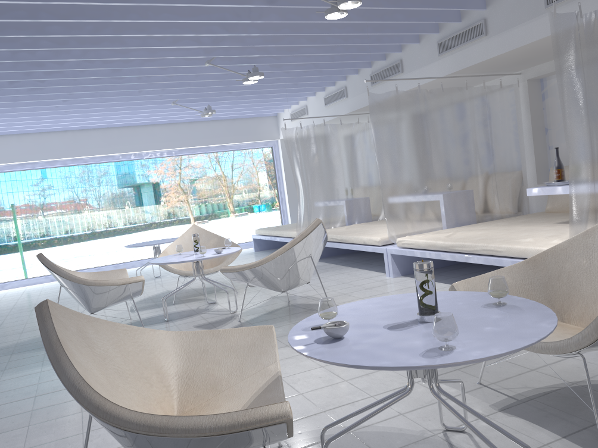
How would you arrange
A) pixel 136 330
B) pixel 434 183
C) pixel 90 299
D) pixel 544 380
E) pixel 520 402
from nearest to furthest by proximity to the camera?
pixel 136 330 → pixel 520 402 → pixel 544 380 → pixel 90 299 → pixel 434 183

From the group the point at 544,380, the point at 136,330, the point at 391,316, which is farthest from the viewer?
the point at 544,380

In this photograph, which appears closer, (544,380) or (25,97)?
(544,380)

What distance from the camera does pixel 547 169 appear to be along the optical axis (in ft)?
19.8

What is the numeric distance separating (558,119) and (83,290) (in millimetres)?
5142

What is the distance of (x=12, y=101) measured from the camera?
6.23 meters

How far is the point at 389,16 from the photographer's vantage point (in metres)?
4.98

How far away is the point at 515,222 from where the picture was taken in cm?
520

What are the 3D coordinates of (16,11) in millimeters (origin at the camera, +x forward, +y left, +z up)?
(3774, 2012, 1521)

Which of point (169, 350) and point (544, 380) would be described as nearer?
point (169, 350)

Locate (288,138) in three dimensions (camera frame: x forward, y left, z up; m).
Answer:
(7.27, 0.14, 1.17)

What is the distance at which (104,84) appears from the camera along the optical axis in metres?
5.99

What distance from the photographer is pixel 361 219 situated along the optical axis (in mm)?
7719

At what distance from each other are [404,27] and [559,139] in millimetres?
2142

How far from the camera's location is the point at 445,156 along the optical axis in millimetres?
5563

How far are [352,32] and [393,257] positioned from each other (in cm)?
227

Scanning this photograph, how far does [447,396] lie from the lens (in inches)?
64.6

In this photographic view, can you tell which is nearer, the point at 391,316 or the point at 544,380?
the point at 391,316

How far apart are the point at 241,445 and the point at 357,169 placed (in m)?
6.55

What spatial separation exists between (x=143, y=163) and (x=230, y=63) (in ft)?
18.7

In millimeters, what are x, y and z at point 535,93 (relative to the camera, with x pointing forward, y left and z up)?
(5955, -2670, 1477)

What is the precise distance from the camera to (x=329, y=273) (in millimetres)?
6050

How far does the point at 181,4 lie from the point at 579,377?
3.48 m
